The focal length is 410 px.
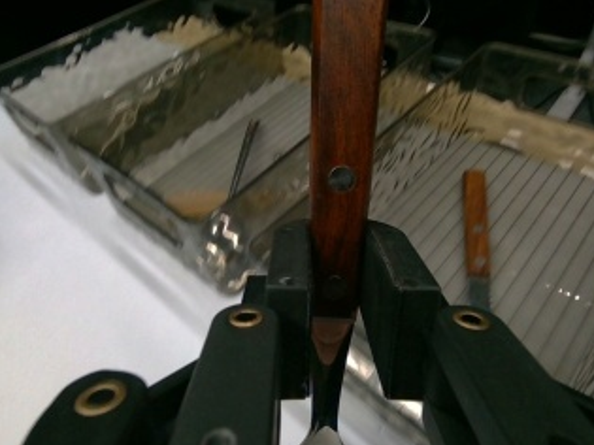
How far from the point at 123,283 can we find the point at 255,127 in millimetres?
189

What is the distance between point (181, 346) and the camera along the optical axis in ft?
0.837

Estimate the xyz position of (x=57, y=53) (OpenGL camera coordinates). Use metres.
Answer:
(-0.252, 0.178, -0.427)

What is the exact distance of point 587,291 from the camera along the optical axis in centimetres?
24.8

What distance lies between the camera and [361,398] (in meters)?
0.221

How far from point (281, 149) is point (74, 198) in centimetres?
19.3

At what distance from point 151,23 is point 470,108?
0.379 metres

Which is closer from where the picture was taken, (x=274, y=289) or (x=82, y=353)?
(x=274, y=289)

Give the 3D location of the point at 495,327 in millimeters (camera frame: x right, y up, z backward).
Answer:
(32, -17, -66)

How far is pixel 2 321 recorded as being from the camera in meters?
0.286

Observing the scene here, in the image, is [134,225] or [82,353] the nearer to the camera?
[82,353]

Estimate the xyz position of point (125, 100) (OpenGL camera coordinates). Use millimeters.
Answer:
(-144, 102, -341)

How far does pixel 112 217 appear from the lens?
1.130ft

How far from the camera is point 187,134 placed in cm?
37.5

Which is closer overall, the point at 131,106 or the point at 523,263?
the point at 523,263

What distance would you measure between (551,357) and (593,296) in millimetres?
52

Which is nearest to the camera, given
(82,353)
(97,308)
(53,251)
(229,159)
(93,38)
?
(82,353)

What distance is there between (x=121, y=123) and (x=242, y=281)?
0.560ft

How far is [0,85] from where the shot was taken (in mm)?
399

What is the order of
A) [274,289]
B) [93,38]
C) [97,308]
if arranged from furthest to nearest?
1. [93,38]
2. [97,308]
3. [274,289]

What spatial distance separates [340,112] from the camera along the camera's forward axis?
0.082m

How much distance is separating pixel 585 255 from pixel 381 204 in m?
0.134

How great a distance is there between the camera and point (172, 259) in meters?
0.303
